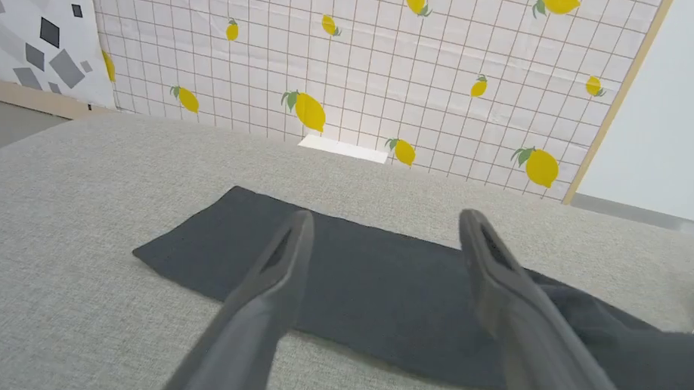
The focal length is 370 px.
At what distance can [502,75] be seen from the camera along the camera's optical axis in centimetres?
77.2

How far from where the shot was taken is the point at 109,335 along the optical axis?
0.21 meters

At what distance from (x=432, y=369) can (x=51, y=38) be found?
4.066 ft

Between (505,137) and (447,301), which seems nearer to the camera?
(447,301)

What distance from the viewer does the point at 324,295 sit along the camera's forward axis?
0.807 ft

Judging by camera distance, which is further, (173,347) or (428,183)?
(428,183)

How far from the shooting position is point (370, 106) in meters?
0.88

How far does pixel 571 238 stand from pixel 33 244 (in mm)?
431

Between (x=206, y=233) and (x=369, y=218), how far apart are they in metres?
0.13

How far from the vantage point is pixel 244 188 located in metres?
0.34

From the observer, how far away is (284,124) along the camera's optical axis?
0.96 meters

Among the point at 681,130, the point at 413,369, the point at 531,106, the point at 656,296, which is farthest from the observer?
the point at 681,130

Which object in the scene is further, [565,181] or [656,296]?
[565,181]

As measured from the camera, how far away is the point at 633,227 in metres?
0.38

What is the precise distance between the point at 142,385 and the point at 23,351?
68mm

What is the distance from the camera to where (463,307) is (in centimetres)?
24.6

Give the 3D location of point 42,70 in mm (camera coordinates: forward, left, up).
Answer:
(1055, 837, 343)

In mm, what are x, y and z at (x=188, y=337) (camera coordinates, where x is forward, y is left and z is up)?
(213, 89, -80)

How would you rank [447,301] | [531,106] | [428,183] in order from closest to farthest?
[447,301] → [428,183] → [531,106]

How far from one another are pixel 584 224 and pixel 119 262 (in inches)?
16.13

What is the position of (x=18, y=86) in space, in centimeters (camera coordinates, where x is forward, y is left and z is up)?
(110.5, 94.8, 31.4)

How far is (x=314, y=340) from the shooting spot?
218 millimetres

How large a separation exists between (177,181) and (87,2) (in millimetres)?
872
